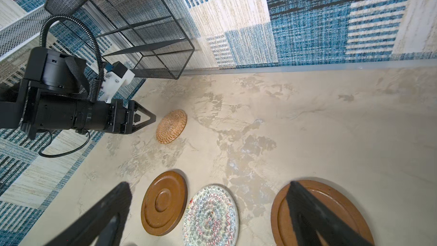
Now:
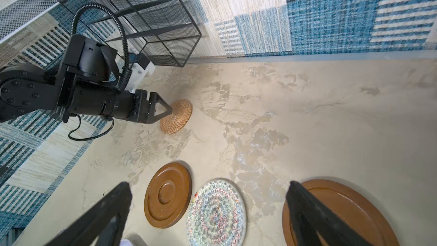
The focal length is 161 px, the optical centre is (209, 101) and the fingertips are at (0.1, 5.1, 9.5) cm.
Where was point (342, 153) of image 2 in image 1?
[323, 155]
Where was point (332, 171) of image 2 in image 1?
[315, 172]
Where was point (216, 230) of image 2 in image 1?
[210, 234]
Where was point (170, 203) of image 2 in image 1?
[166, 210]
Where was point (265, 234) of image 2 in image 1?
[256, 234]
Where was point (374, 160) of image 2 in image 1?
[350, 160]
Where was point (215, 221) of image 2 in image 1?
[209, 225]
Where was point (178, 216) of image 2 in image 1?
[174, 223]
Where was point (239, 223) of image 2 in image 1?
[232, 225]
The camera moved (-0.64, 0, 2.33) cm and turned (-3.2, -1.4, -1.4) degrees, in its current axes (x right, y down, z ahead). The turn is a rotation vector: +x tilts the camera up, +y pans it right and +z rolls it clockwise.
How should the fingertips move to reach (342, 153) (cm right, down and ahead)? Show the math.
Same point in image 1: (323, 155)
Lens distortion: small
Without the rotation = (323, 155) rotated by (3.2, 1.4, 1.4) degrees = (326, 149)
Shift in x = 326 - 342 = -16 px
Pixels from centre = 326 - 209 = 117 px
Depth = (focal length * move right - pixels from centre * move ahead) / shift = (161 * (-0.64) - 117 * 2.33) / (-16) = (-103.04 - 272.61) / (-16) = -375.65 / (-16) = 23.5 cm
Right of the camera ≈ 19.5 cm
Down from the camera ≈ 7.1 cm
Offset = (right, down, depth) - fingertips = (19.5, 7.1, 23.5) - (0.1, 5.1, 9.5) = (19.4, 2.0, 14.0) cm
Between the fingers? no
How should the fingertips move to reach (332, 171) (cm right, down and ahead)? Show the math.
Same point in image 1: (315, 172)
Lens distortion: small
Without the rotation = (315, 172) rotated by (3.2, 1.4, 1.4) degrees = (317, 165)
Shift in x = 317 - 332 = -15 px
Pixels from centre = 317 - 209 = 108 px
Depth = (focal length * move right - pixels from centre * move ahead) / shift = (161 * (-0.64) - 108 * 2.33) / (-15) = (-103.04 - 251.64) / (-15) = -354.68 / (-15) = 23.6 cm
Right of the camera ≈ 18.1 cm
Down from the camera ≈ 9.7 cm
Offset = (right, down, depth) - fingertips = (18.1, 9.7, 23.6) - (0.1, 5.1, 9.5) = (18.0, 4.6, 14.1) cm
Between the fingers? no
